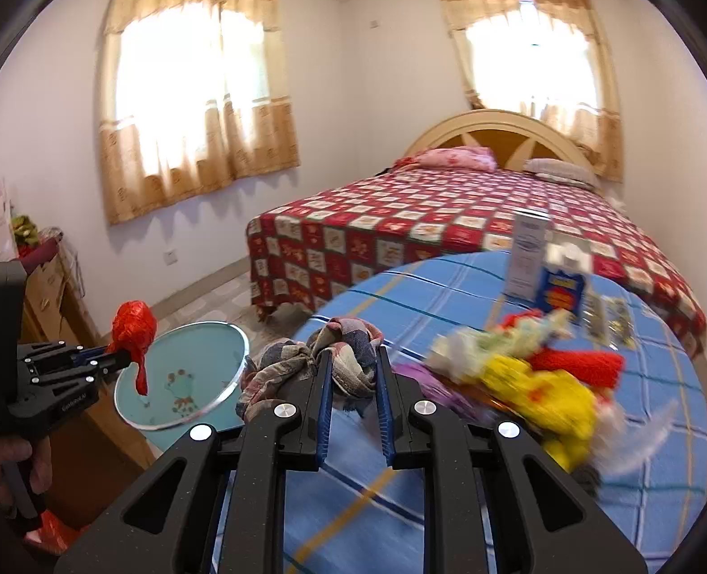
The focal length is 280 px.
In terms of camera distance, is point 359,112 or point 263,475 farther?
point 359,112

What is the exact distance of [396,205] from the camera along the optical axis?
94.7 cm

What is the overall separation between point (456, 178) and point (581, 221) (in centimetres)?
95.4

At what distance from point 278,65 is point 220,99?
632 mm

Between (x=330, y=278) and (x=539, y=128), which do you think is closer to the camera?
(x=330, y=278)

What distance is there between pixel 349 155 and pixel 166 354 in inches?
111.35

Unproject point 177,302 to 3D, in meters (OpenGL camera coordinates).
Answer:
(-1.210, -0.104, -1.635)

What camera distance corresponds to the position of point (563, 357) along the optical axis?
0.197m

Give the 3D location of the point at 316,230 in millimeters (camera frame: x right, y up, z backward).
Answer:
(-125, 190, -914)

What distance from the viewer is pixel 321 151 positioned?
7.910ft

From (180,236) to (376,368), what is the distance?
190.1cm

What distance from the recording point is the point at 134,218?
1.218 m

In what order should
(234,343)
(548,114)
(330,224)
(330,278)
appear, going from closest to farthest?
(234,343) < (330,224) < (330,278) < (548,114)

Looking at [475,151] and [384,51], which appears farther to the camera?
[384,51]

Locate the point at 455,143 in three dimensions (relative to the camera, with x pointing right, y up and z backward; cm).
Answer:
(96.1, 134.3, -221.7)

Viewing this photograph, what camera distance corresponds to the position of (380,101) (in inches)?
96.03

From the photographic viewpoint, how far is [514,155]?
1943 millimetres

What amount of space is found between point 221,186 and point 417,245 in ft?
4.951

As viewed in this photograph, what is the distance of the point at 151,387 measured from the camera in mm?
348

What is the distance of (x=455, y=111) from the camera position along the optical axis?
82.45 inches

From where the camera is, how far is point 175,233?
1.527 meters

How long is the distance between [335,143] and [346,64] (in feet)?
3.262

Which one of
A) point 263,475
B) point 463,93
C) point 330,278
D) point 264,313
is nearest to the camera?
point 263,475
